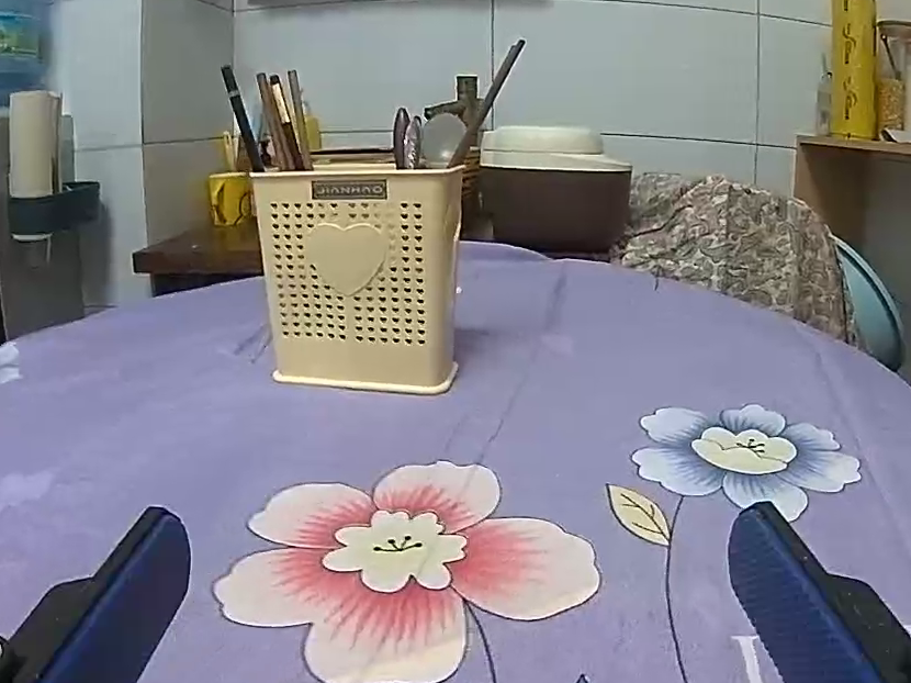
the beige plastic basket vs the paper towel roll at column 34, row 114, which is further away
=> The paper towel roll.
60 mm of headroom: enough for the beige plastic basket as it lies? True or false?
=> False.
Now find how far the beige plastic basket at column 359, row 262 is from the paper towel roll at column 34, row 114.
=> About 769 mm.
